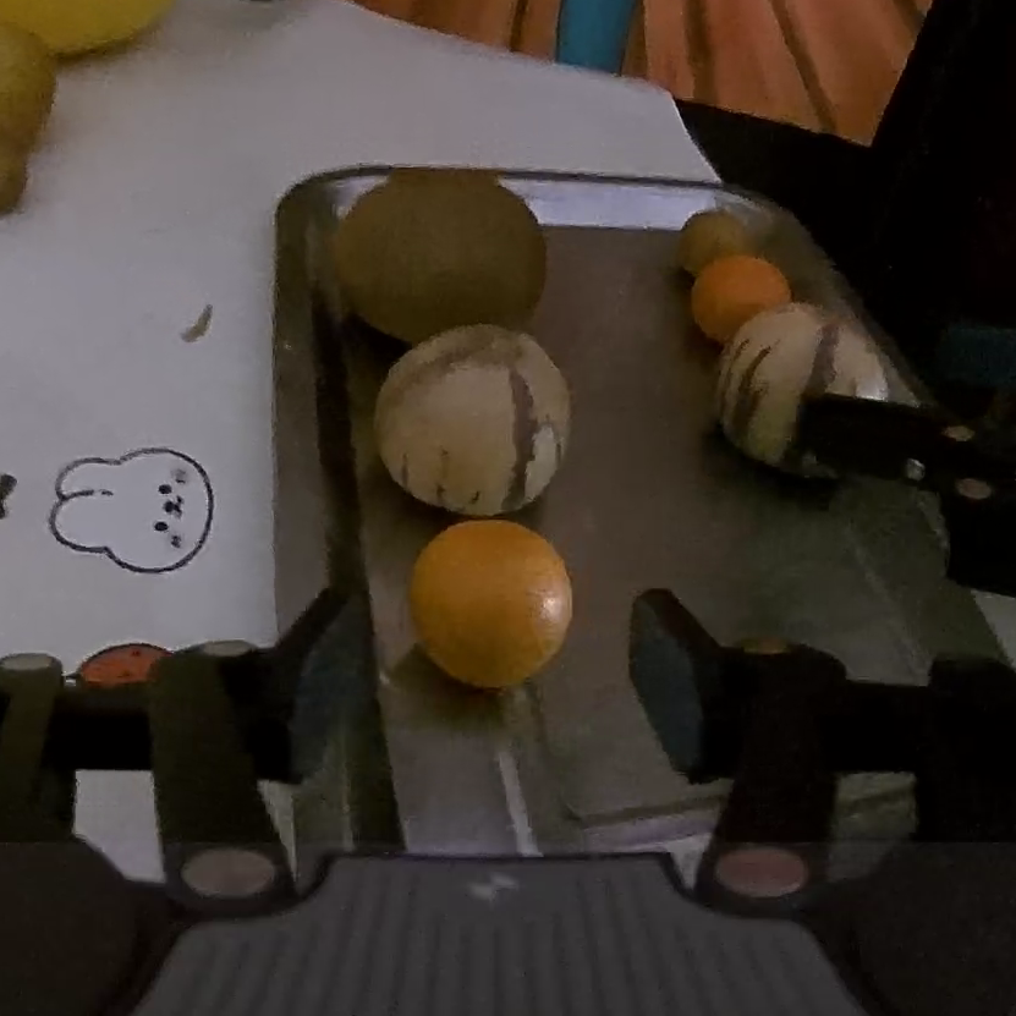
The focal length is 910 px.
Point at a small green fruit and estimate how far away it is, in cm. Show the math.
Position in the image: (714, 240)
Edge pixels: (677, 252), (748, 224)
Size in the image = √((748 - 677)² + (252 - 224)²) = 76 px
Actual size ≈ 2.8 cm
Depth = focal length · actual size / size in the image = 910 · 2.8 / 76 = 33.5 cm
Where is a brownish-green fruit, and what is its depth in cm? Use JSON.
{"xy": [439, 258], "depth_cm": 25.2}
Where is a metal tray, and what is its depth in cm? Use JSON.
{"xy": [305, 399], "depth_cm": 23.1}
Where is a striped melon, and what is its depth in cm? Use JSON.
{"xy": [472, 419], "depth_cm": 20.4}
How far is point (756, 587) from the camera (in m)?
0.22
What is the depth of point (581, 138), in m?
0.44
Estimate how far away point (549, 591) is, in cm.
17.4
